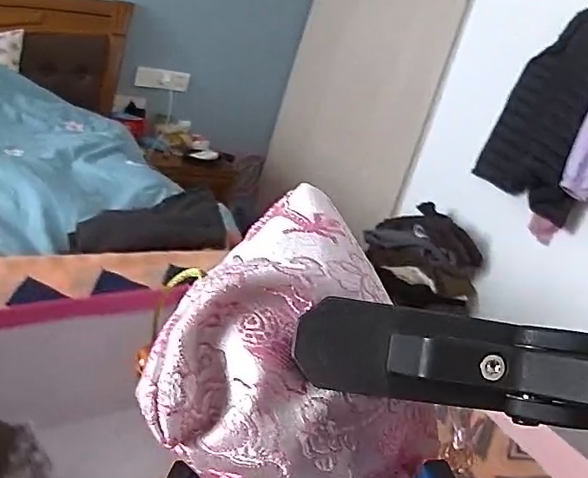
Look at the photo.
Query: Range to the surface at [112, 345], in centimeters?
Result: Roughly 33.7 centimeters
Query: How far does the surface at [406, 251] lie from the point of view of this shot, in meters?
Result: Roughly 1.666 meters
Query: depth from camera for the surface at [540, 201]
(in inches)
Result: Roughly 58.3 inches
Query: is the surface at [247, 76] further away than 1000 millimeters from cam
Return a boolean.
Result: True
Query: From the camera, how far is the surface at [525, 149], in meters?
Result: Roughly 1.574 meters
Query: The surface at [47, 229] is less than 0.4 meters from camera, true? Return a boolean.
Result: False
